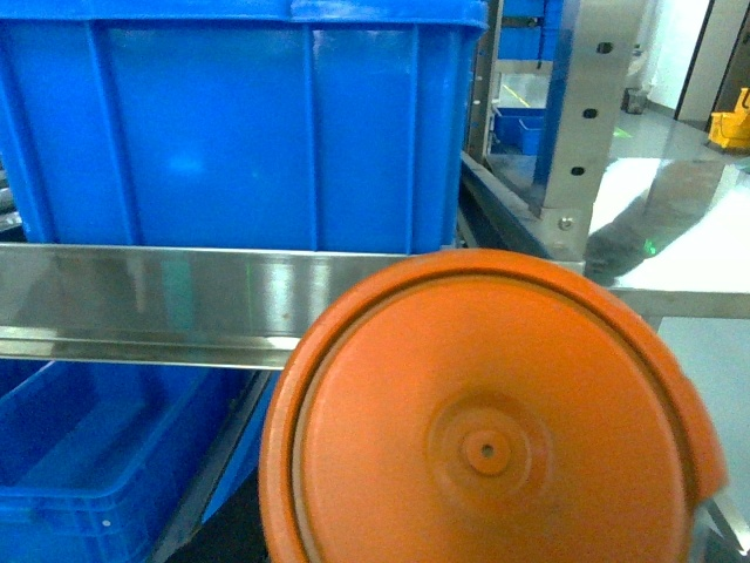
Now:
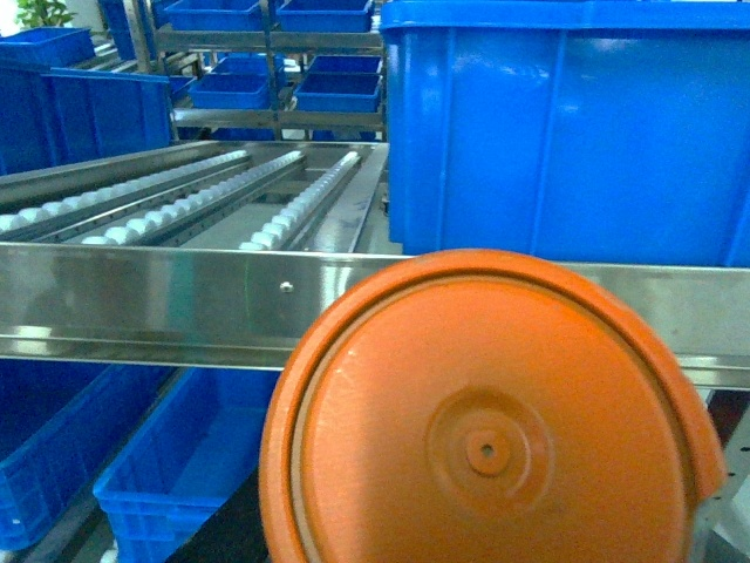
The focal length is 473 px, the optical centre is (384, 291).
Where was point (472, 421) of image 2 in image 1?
moved
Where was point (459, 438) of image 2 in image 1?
moved
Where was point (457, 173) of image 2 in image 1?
[46, 163]
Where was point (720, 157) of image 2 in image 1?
[293, 147]
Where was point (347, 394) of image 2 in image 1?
moved
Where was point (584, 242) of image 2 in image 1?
[193, 233]
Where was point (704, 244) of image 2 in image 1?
[314, 236]
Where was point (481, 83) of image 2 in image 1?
[35, 72]
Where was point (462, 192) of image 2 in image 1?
[57, 183]
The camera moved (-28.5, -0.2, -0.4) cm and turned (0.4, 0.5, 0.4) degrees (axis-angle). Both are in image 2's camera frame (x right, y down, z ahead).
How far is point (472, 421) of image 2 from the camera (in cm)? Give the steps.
Same point in image 1: it moved, so can't triangulate
Depth by eye ≈ 8.7 cm
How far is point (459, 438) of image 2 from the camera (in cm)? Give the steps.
Same point in image 1: it moved, so can't triangulate
Depth by eye ≈ 8.6 cm
